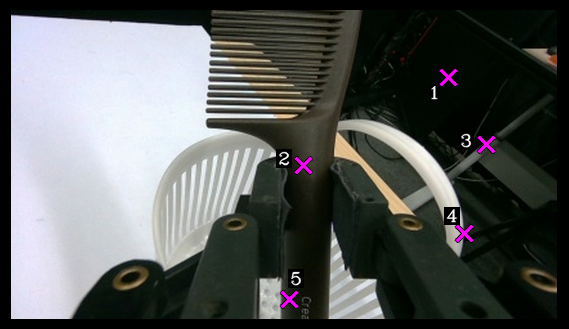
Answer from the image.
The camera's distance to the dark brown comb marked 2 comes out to 9 cm.
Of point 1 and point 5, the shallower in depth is point 5.
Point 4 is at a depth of 129 cm.
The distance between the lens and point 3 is 122 cm.
